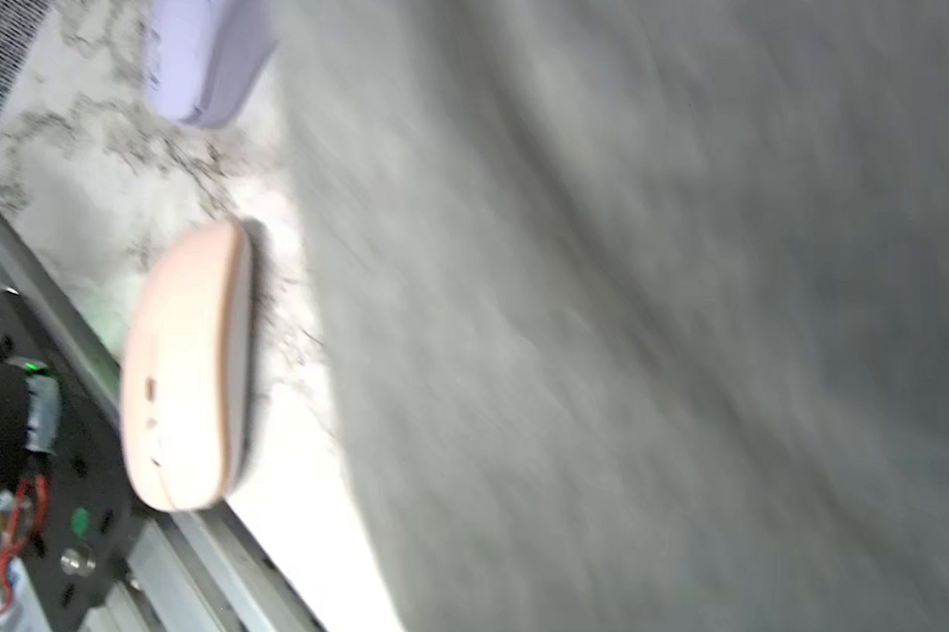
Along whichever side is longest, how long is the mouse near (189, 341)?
about 4.2 in
